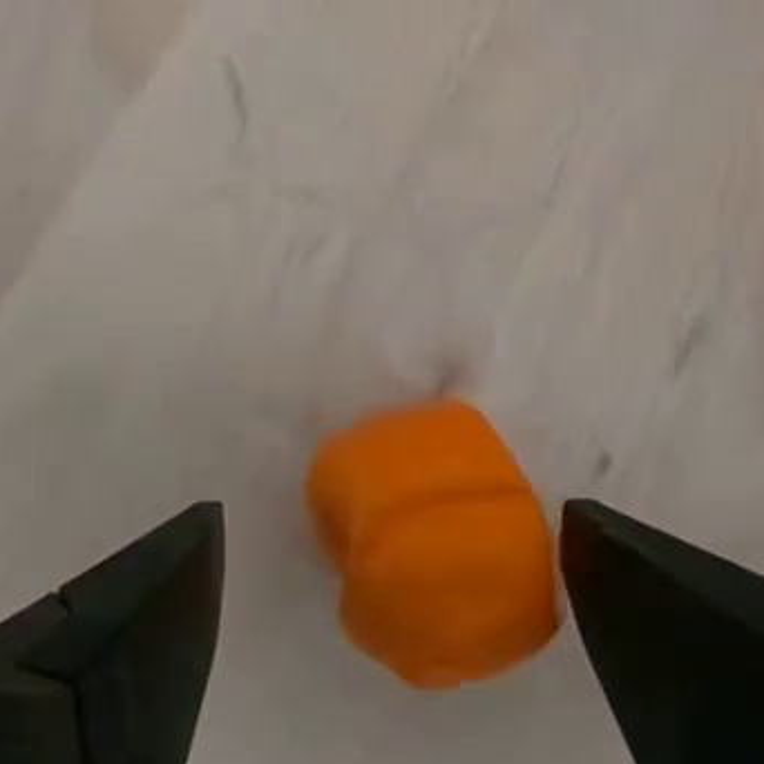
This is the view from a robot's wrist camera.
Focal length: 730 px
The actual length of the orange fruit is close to 1.5 inches.
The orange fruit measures 1.1 inches across.
